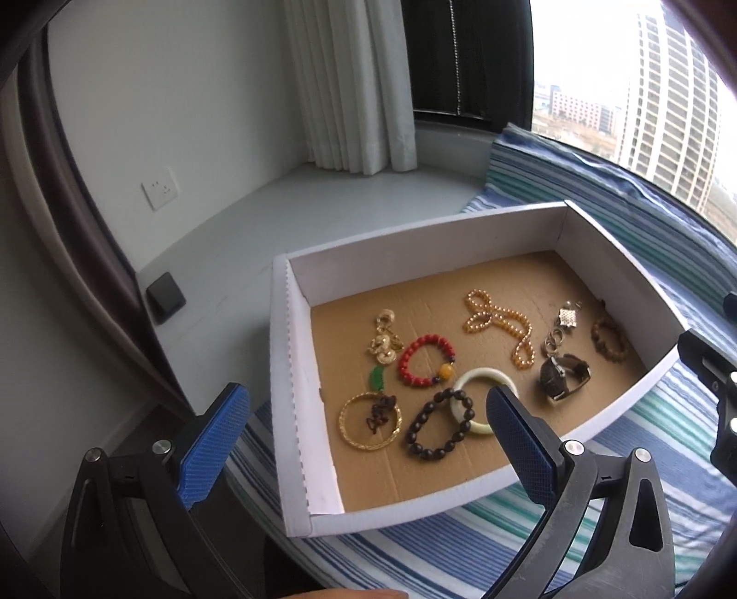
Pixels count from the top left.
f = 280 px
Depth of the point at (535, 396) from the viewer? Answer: 26.8 centimetres
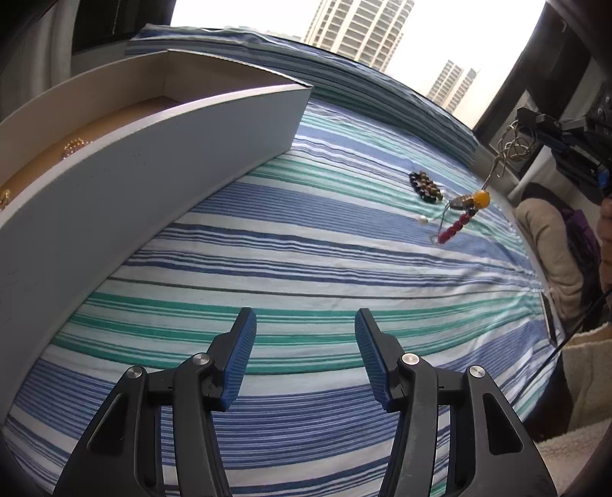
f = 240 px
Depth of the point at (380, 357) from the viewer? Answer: 7.9 centimetres
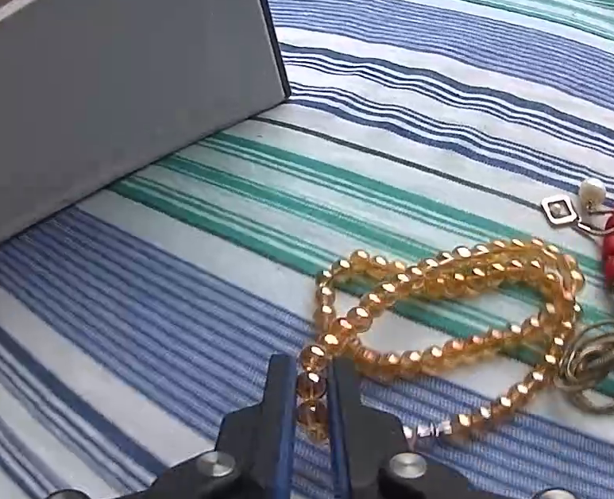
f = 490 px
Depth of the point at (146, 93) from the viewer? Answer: 18.6 centimetres
